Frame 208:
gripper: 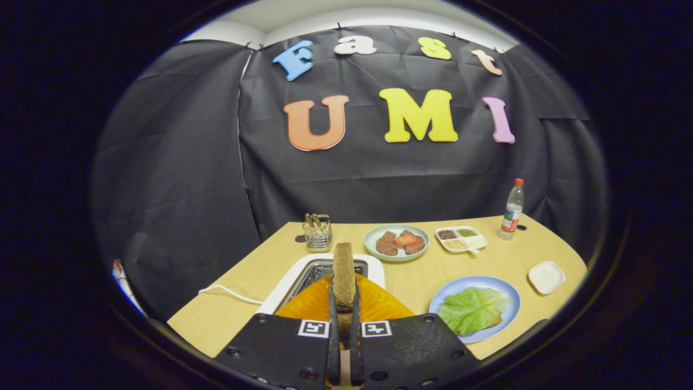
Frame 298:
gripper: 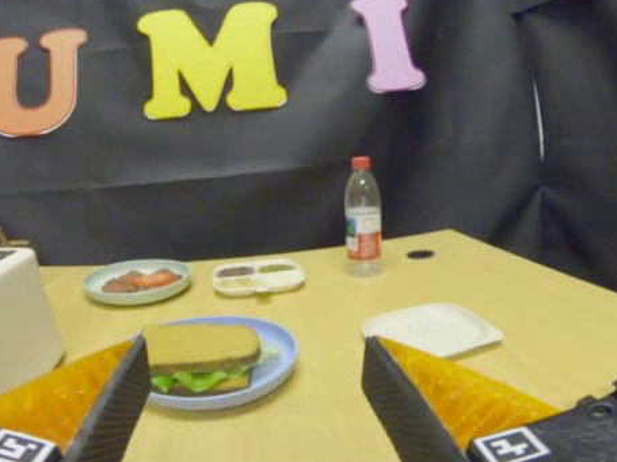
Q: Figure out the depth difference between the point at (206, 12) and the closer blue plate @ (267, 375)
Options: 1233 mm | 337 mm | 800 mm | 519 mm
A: 519 mm
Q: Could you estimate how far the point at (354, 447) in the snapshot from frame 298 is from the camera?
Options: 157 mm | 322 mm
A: 322 mm
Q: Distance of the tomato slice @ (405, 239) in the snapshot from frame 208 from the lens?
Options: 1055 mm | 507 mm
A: 507 mm
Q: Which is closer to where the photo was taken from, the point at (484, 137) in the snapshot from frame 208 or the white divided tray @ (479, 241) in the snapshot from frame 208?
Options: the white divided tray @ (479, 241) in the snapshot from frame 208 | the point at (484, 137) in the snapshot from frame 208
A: the white divided tray @ (479, 241) in the snapshot from frame 208
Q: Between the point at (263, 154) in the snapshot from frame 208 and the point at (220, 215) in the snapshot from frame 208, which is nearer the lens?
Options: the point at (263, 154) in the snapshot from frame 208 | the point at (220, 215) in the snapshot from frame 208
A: the point at (220, 215) in the snapshot from frame 208
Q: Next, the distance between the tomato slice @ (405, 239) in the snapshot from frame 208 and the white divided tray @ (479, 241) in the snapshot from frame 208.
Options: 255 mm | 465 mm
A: 255 mm
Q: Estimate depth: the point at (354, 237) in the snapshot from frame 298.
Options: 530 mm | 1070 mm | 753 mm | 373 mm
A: 753 mm
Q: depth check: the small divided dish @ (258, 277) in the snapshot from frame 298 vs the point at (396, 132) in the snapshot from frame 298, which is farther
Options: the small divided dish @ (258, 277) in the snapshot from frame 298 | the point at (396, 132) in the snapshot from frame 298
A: the point at (396, 132) in the snapshot from frame 298
